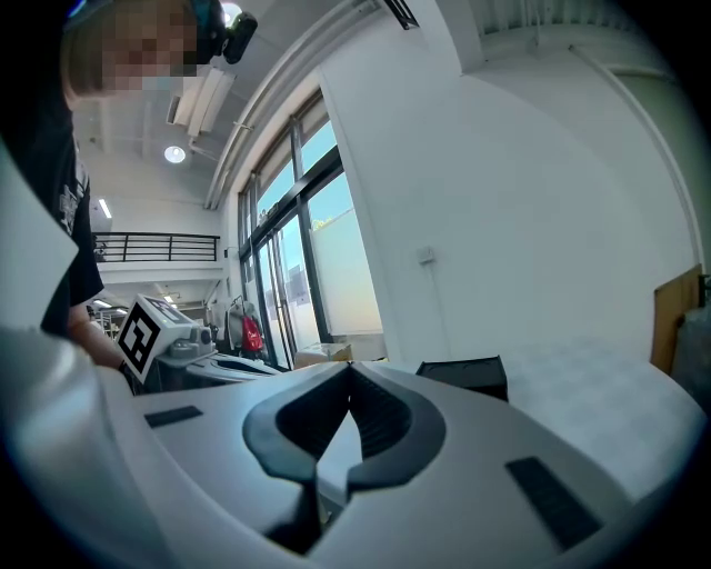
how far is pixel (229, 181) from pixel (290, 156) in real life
around 2.53 m
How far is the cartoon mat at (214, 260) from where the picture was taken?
not found
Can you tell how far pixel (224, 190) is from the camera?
around 3.71 m
